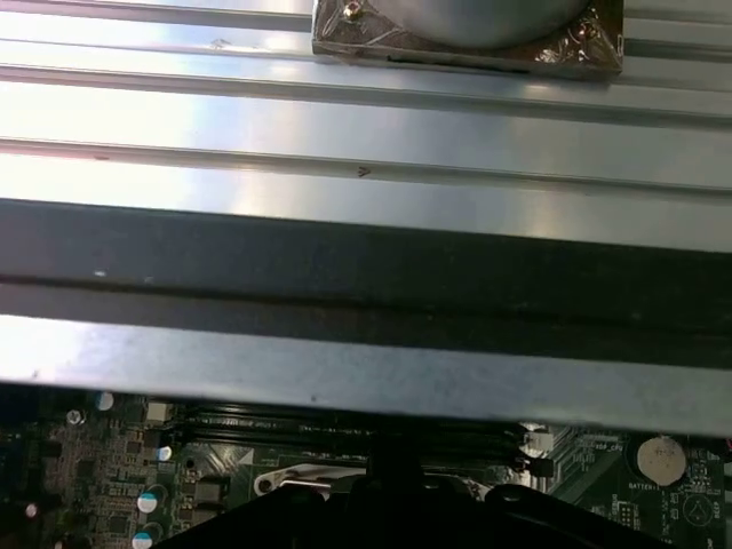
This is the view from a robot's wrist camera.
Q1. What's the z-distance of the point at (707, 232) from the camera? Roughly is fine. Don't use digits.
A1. Twenty-three centimetres

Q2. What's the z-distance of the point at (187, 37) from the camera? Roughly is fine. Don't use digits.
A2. Twenty-four centimetres

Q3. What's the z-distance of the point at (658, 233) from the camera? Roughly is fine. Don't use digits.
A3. Twenty-three centimetres

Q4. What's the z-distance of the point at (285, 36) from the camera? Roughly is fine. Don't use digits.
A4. Twenty-four centimetres

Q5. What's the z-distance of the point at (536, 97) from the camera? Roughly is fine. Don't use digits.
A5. Twenty-three centimetres

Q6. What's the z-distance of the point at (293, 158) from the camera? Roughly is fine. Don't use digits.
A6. Twenty-three centimetres

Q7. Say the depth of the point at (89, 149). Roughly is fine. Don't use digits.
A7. Twenty-three centimetres

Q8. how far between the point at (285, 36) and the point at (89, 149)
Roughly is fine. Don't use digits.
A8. Twelve centimetres

